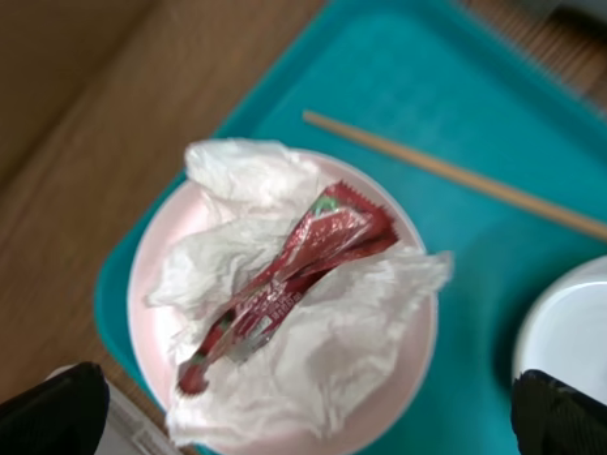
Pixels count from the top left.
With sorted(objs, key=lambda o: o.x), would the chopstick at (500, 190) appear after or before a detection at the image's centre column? After.
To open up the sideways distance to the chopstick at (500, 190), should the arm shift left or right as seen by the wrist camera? Left.
